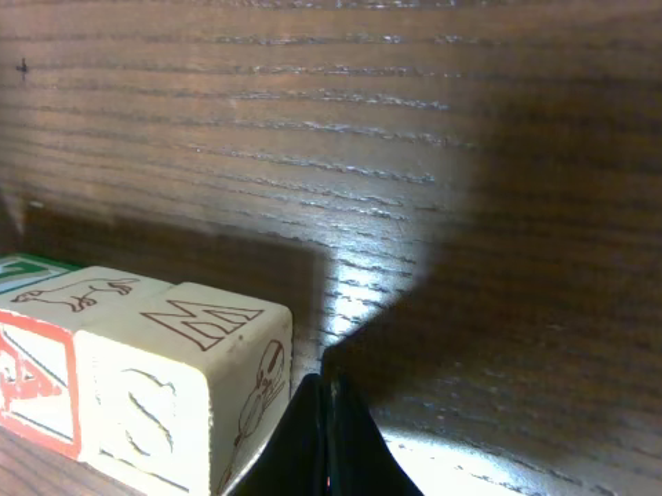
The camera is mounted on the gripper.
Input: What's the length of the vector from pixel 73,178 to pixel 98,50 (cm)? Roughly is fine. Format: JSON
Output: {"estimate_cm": 3}
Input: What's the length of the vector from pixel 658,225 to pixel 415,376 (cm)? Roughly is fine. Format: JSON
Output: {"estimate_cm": 5}
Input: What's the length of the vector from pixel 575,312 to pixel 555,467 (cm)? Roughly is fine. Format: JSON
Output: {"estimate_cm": 3}
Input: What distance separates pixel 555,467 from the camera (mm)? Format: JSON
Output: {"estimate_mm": 83}
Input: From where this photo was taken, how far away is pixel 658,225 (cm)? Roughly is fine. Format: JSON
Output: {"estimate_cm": 7}
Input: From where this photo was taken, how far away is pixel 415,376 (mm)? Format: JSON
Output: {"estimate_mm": 90}
